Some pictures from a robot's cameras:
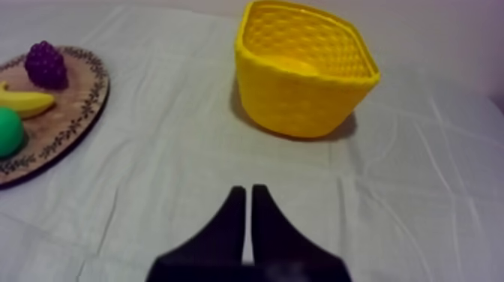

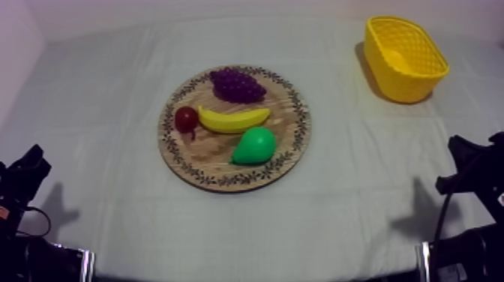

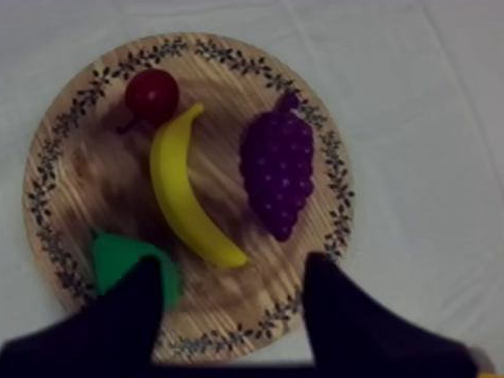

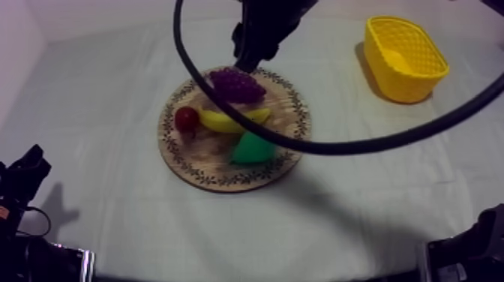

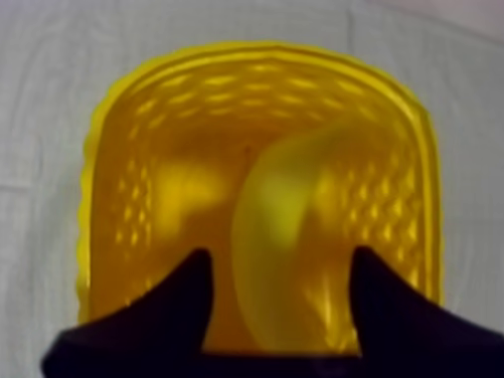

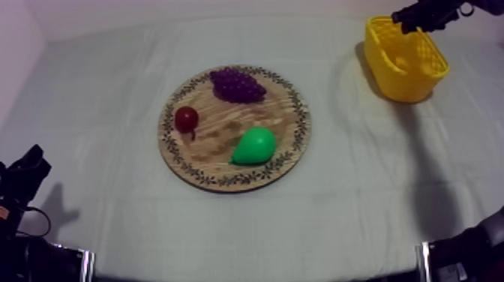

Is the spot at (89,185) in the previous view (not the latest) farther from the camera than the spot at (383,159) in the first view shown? no
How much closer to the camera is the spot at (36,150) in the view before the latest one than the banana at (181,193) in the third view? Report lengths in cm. 5 cm
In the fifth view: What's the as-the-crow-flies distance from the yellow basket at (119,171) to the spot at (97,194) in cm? 3 cm
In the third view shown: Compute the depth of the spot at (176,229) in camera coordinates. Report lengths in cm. 32 cm
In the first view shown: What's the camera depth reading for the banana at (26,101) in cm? 30 cm
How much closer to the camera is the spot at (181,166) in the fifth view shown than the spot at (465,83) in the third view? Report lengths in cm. 20 cm
